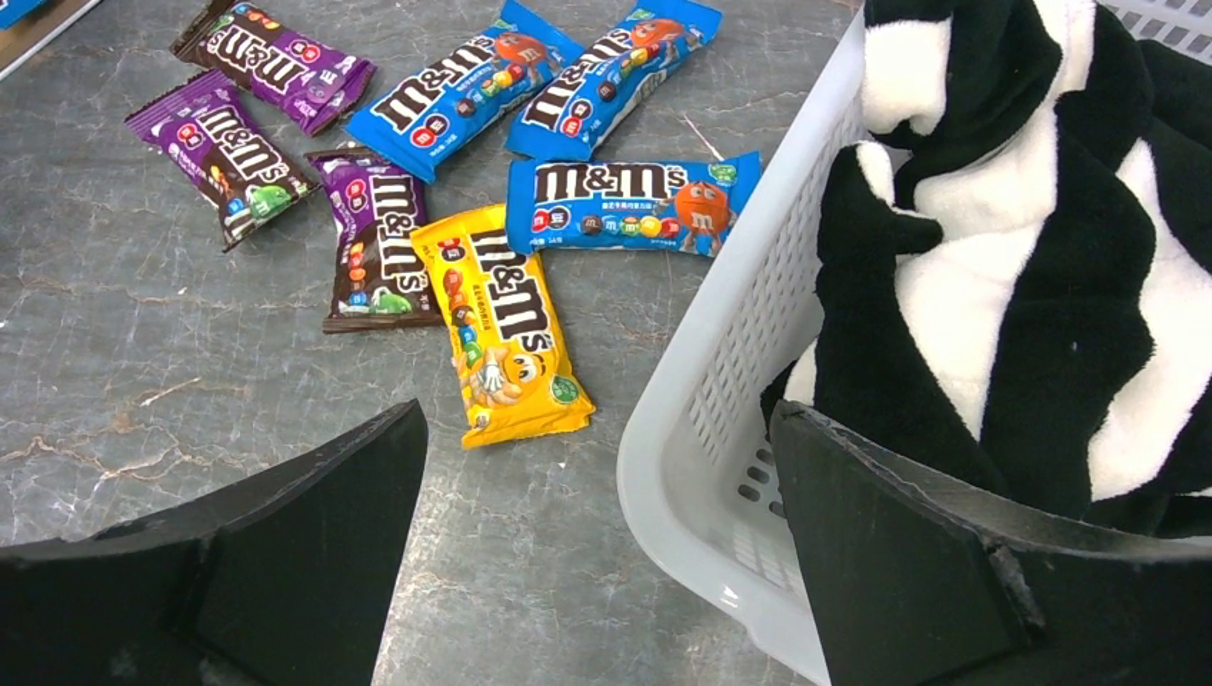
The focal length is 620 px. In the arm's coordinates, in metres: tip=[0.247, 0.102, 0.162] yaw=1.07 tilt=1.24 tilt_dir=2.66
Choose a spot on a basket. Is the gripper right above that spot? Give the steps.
Basket: pixel (715, 386)
Spot straight below the gripper: (609, 451)
Offset right in the picture ~ 0.038 m
Offset up in the picture ~ 0.029 m
Picture right, in the arm's axes = (cos(yaw), sin(yaw)) = (cos(1.07), sin(1.07)) = (0.480, 0.877)
Picture up, in the arm's axes = (-sin(yaw), cos(yaw)) = (-0.877, 0.480)
Move = offset right * picture right + offset up * picture up = 0.038 * (0.480, 0.877) + 0.029 * (-0.877, 0.480) = (-0.007, 0.047) m
Target = tip + move = (0.247, 0.102) + (-0.007, 0.047) = (0.240, 0.149) m
Distance to move = sqrt((-0.007)**2 + 0.047**2) = 0.048 m
Lined up (within 0.02 m)? 0.048 >= 0.02, so no
